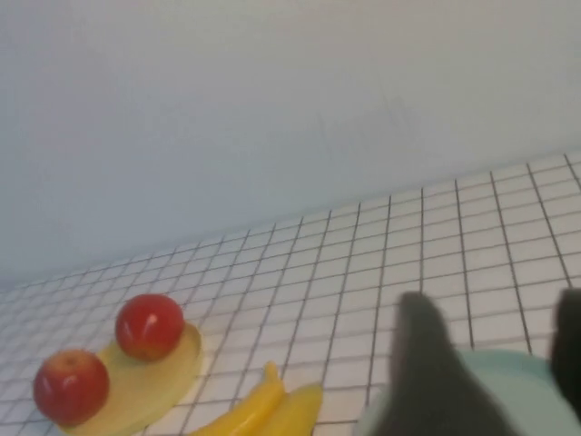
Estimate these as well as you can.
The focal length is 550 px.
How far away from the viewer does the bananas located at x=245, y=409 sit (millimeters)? around 516 mm
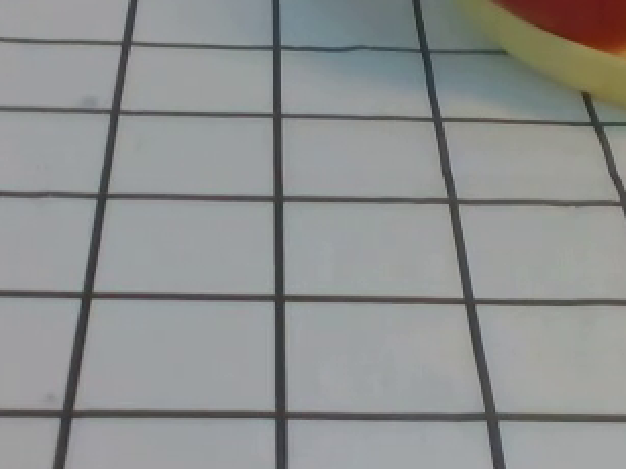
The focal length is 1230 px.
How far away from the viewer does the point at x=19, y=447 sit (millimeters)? around 274 mm
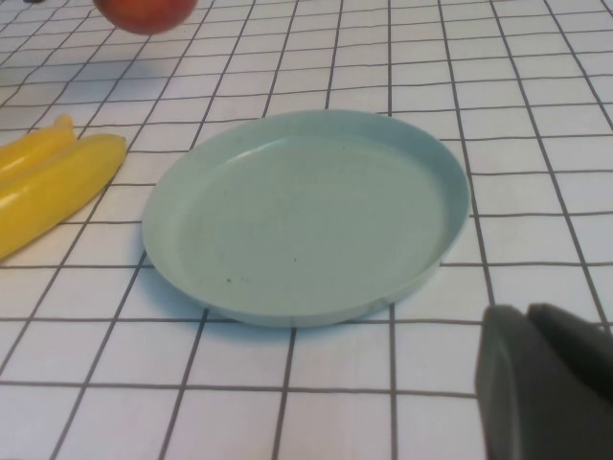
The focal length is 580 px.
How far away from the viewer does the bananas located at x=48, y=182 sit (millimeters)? around 361 mm
